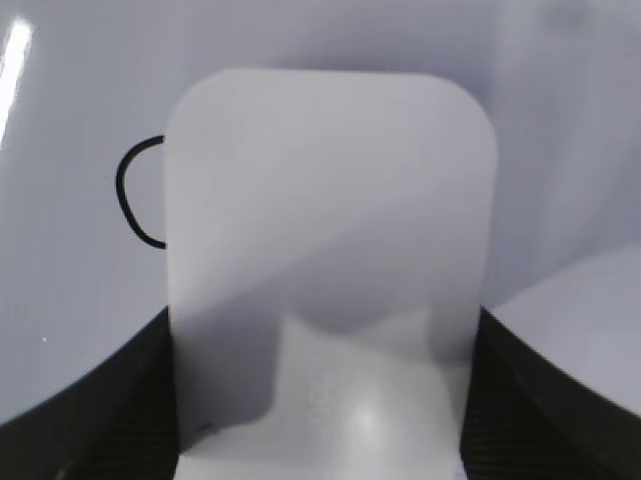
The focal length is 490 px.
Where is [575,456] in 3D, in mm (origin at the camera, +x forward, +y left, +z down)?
(64, -33, 31)

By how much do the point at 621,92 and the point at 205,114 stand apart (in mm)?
100

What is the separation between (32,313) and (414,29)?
0.13m

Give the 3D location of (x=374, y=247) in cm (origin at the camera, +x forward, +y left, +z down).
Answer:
(9.5, -1.0, 0.5)

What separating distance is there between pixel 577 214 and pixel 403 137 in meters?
0.07

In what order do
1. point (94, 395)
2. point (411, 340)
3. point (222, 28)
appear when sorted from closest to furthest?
point (94, 395) → point (411, 340) → point (222, 28)

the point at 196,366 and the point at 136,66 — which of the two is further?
the point at 136,66

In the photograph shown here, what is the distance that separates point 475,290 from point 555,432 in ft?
0.10

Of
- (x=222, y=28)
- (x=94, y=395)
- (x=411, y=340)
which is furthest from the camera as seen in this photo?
(x=222, y=28)

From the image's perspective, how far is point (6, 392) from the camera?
0.15m

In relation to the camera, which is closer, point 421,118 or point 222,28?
point 421,118

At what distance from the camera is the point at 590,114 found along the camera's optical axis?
0.402 feet

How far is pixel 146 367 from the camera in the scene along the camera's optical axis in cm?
8.6

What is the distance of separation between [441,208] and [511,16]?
0.06 m

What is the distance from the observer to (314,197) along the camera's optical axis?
93mm

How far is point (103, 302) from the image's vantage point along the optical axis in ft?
0.47

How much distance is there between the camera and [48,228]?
139mm

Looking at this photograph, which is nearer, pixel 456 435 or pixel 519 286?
pixel 456 435

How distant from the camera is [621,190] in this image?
4.99 inches

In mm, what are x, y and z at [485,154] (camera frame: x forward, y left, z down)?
(92, -30, -13)

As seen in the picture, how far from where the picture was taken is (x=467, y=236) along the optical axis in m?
0.09

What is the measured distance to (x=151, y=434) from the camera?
0.286ft

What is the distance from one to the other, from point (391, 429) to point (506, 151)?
2.87 inches
